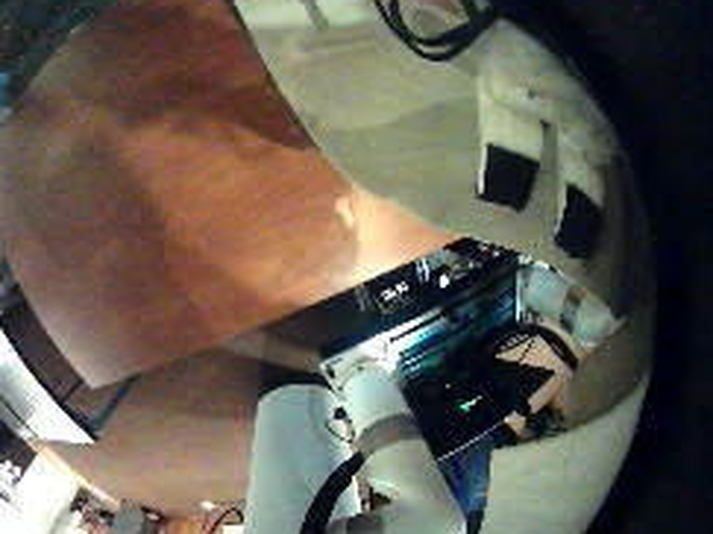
Checking point (250, 397) against point (107, 247), the farther from the camera turns out to be point (250, 397).
Seen from the camera, point (291, 253) lies at a depth of 246 mm.
Between point (245, 242) and point (359, 391), the distance is 285 mm.
The camera is separated from point (209, 124) by 181 mm.
